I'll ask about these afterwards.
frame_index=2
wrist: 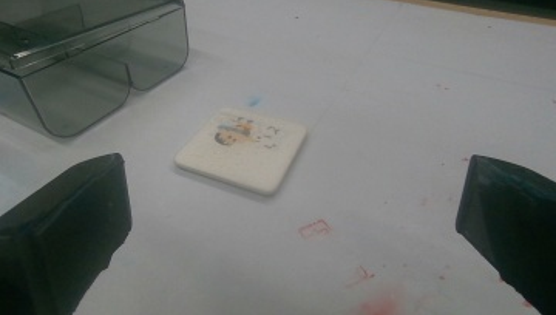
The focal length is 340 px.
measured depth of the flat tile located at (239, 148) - 7.3 inches
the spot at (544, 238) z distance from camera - 2.6 inches
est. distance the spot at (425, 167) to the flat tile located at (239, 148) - 4.0 inches
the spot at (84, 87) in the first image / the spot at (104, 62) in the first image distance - 0.7 inches
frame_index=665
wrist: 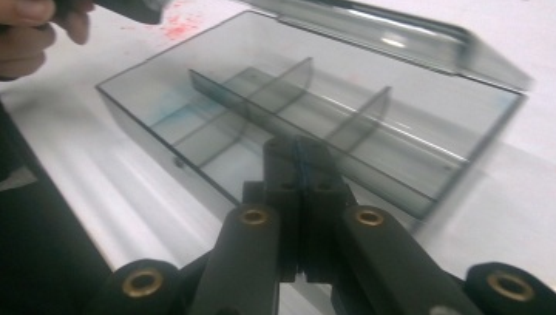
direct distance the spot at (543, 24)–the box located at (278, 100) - 9.0 inches
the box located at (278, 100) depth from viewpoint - 8.8 inches
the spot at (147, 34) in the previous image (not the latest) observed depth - 8.3 inches
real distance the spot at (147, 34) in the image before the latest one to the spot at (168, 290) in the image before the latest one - 6.3 inches
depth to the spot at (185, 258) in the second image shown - 6.1 inches
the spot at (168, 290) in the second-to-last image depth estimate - 4.9 inches
